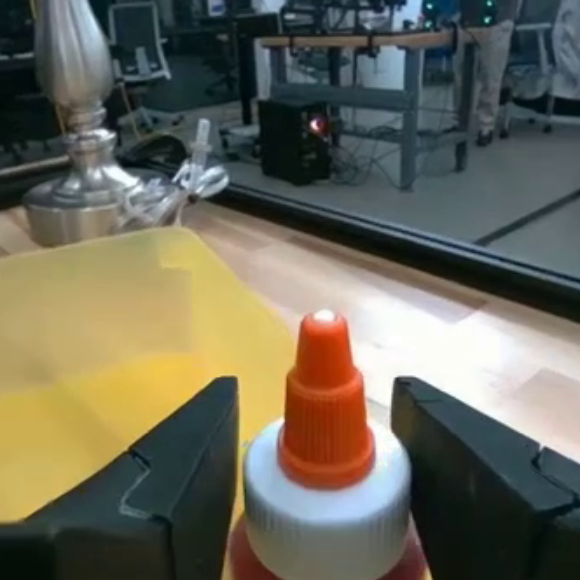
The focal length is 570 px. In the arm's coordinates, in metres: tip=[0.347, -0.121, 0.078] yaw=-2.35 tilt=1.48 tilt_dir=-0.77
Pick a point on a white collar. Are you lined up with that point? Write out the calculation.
White collar: pixel (325, 512)
Where the gripper would land, going straight down: below the image
Error right in the image ≈ -0.002 m
Error up in the image ≈ -0.028 m, after correcting for the viewing angle (in raw pixels, the point is above the landing spot)
Image right, in the arm's axes = (cos(yaw), sin(yaw)) = (cos(-2.35), sin(-2.35)) = (-0.703, -0.711)
Image up, in the arm's axes = (-sin(yaw), cos(yaw)) = (0.711, -0.703)
Move = error right × image right + error up × image up = -0.002 × (-0.703, -0.711) + (-0.028) × (0.711, -0.703) = (-0.019, 0.021) m
New position = tip + move = (0.347, -0.121) + (-0.019, 0.021) = (0.328, -0.100) m
Distance to move = √((-0.019)² + 0.021²) = 0.028 m
Lined up (within 0.02 m)? 0.028 ≥ 0.02, so no
